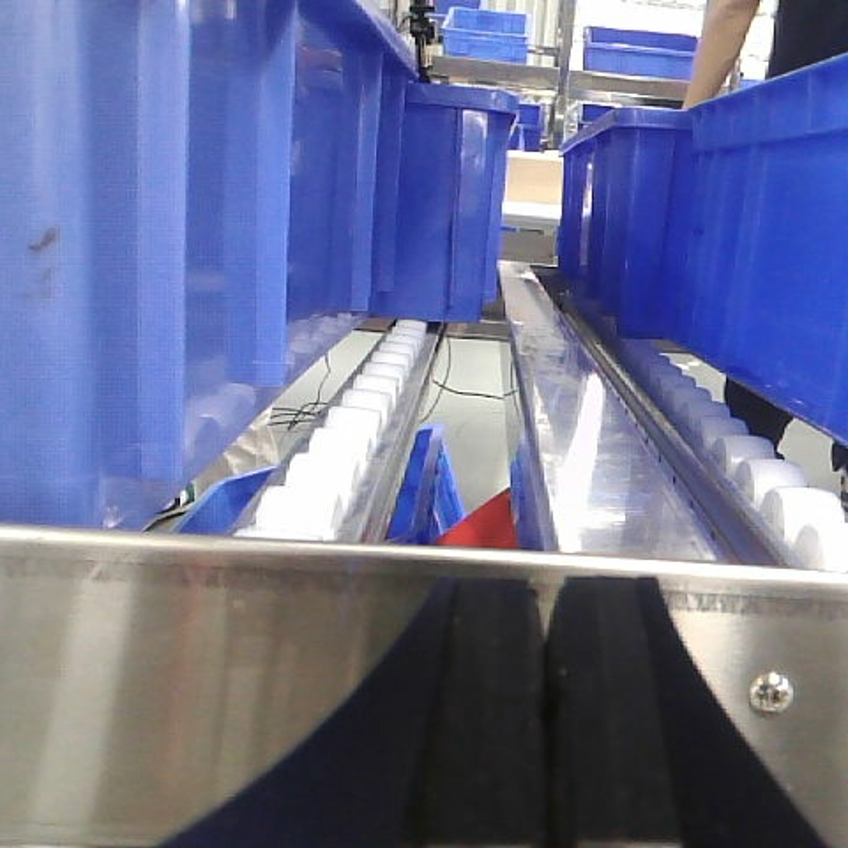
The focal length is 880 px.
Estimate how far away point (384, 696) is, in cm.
8.1
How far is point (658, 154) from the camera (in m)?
0.681
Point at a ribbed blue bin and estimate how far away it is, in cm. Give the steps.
Location: (440, 278)
Edge pixels: (432, 319), (457, 87)
Size in pixels = sqrt((457 - 432)^2 + (319 - 87)^2) = 233 px
True size ≈ 17.7 cm
Depth = focal length * true size / size in pixels = 880 * 17.7 / 233 = 66.8 cm
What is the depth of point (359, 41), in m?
0.462
